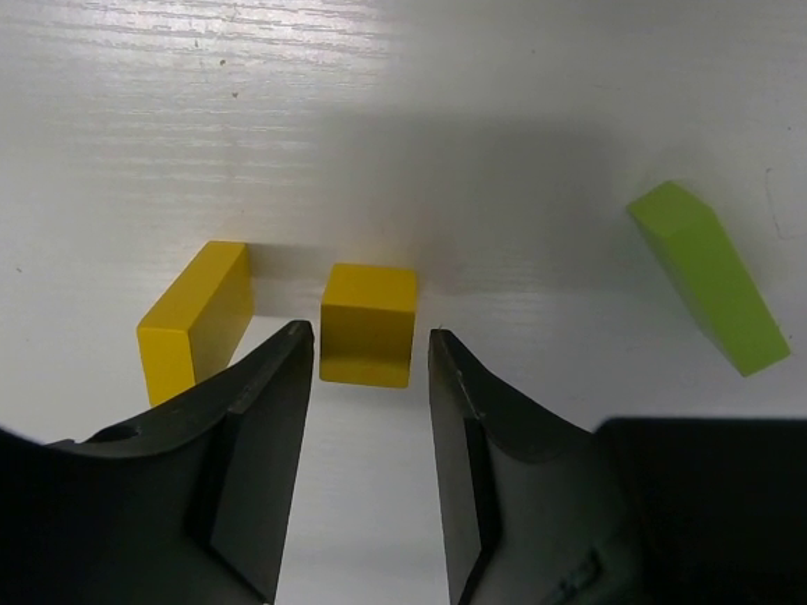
the small lime-green square block at (685, 234) depth (from camera) = 13 centimeters.
lateral correction for the small lime-green square block at (685, 234) = Right.
the narrow yellow block at (191, 329) fingertip range = 5 centimeters.
